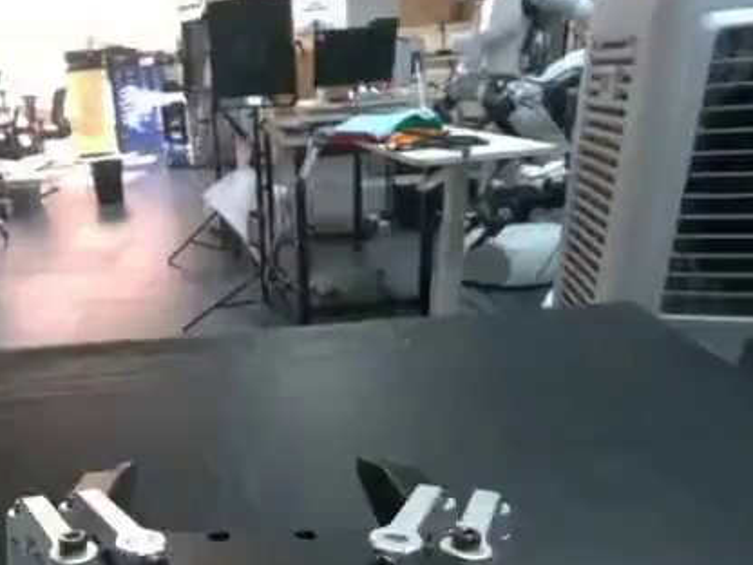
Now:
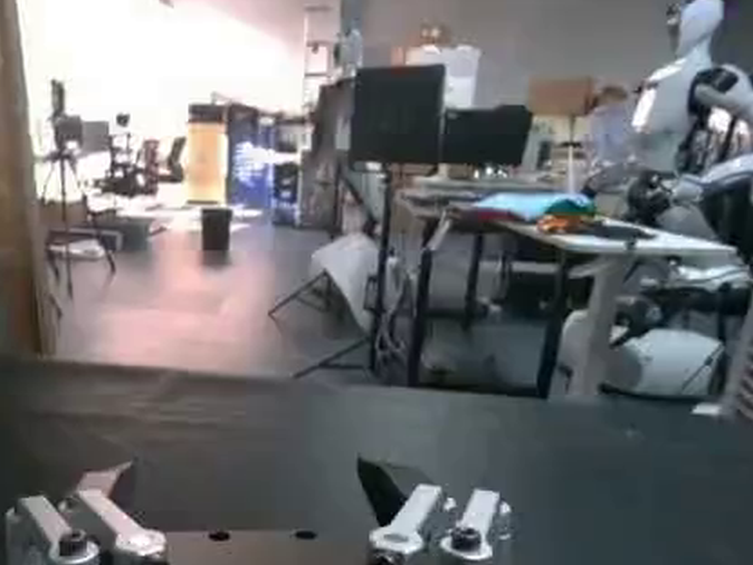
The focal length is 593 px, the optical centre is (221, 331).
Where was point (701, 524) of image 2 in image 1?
[429, 414]
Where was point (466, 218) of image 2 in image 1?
[331, 143]
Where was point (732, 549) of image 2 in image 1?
[445, 432]
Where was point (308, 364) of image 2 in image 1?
[206, 307]
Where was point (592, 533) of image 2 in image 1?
[337, 439]
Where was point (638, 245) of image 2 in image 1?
[473, 153]
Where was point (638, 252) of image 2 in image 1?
[472, 160]
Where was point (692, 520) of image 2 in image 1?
[423, 412]
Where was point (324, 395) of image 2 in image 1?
[137, 350]
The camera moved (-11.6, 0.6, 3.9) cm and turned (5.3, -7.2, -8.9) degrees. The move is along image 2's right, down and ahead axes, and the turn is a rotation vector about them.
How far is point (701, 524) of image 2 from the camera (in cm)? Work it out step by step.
Same point in image 1: (429, 414)
Lens distortion: too large to triangulate
Depth by eye ≈ 38.6 cm
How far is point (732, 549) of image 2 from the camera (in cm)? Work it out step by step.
Same point in image 1: (445, 432)
Lens distortion: too large to triangulate
Depth by eye ≈ 36.3 cm
